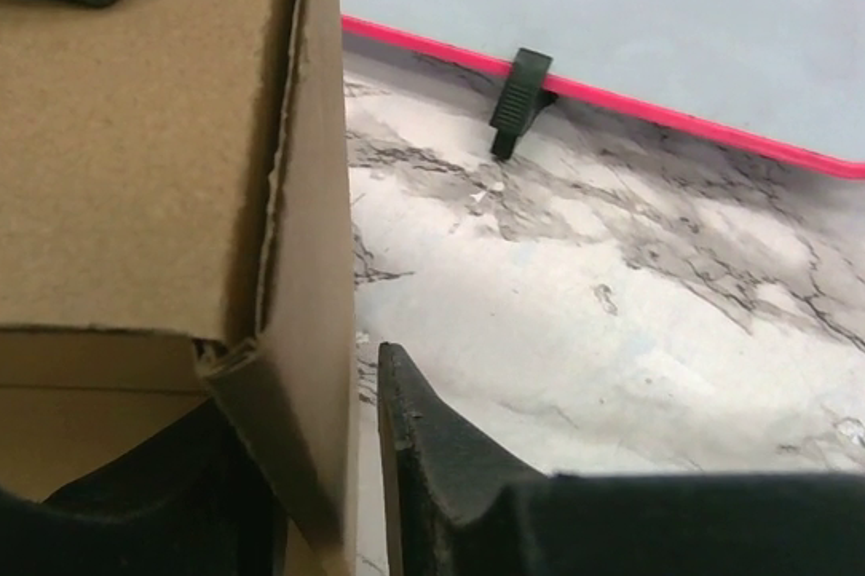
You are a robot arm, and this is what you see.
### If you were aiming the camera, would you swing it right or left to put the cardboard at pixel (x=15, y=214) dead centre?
left

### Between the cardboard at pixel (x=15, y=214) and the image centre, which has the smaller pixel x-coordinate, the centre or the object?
the object

